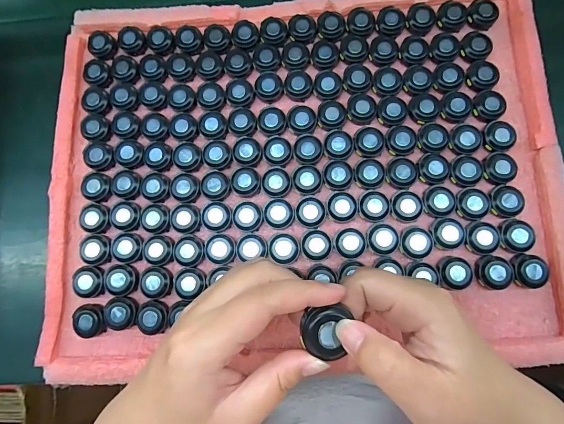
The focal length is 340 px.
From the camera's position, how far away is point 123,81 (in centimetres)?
36.7

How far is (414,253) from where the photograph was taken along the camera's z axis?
29.9 cm

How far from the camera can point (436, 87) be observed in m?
0.328

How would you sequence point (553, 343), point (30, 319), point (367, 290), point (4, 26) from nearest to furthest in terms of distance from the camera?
point (367, 290) < point (553, 343) < point (30, 319) < point (4, 26)

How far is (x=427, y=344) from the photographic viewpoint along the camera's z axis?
0.164m

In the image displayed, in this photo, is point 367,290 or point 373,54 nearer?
point 367,290

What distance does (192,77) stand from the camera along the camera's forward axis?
362 millimetres

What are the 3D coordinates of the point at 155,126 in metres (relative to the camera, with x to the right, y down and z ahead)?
(-0.129, -0.088, 0.351)

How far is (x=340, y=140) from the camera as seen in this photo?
1.059 feet

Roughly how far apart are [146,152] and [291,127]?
15.0 cm

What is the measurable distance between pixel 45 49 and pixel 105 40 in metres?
0.177

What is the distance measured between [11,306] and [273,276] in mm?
345

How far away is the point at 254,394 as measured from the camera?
0.562 feet

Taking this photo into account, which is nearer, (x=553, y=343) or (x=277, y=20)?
(x=553, y=343)

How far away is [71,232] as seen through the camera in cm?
35.7

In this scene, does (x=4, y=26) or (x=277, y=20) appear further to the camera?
(x=4, y=26)

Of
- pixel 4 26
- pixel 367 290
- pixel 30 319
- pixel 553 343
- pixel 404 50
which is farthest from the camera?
pixel 4 26

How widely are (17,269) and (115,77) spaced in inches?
8.91

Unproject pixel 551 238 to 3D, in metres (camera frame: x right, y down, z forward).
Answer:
(0.244, 0.024, 0.290)

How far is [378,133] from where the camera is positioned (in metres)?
0.319

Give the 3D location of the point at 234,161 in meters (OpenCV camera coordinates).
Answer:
(-0.047, -0.052, 0.343)

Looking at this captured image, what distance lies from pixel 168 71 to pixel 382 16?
233 millimetres

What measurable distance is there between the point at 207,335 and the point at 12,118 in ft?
1.488
